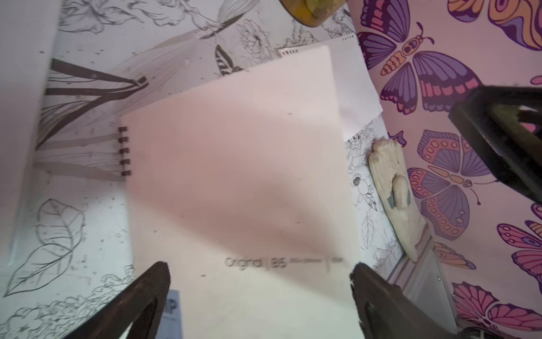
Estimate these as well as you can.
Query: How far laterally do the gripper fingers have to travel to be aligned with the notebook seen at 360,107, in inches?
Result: Right 8.1in.
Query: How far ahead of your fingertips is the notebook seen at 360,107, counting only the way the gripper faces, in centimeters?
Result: 34.3cm.
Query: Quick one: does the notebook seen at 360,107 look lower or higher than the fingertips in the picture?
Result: Higher.
